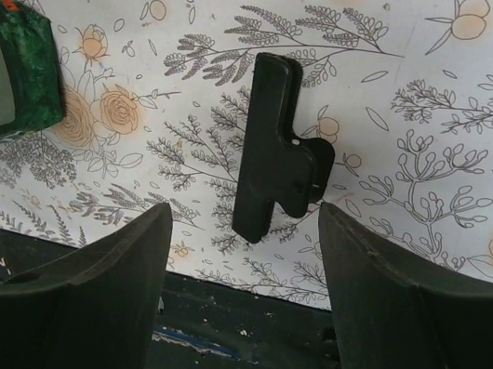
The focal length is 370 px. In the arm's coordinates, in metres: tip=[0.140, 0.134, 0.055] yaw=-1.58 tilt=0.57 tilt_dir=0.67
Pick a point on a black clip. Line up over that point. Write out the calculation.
Black clip: pixel (276, 147)
Spot straight below the gripper: (271, 178)
Gap right in the image ~ 0.002 m
Gap up in the image ~ 0.015 m
Image right, in the arm's axes = (cos(yaw), sin(yaw)) = (cos(-1.58), sin(-1.58)) = (-0.009, -1.000)
Image up, in the arm's axes = (-sin(yaw), cos(yaw)) = (1.000, -0.009)
Move = gap right * image right + gap up * image up = 0.002 * (-0.009, -1.000) + 0.015 * (1.000, -0.009) = (0.015, -0.002) m
New position = tip + move = (0.140, 0.134) + (0.015, -0.002) = (0.155, 0.132) m
Distance to move = sqrt(0.015**2 + (-0.002)**2) = 0.015 m
Lined up before moving (within 0.02 m)? 0.015 < 0.02, so yes
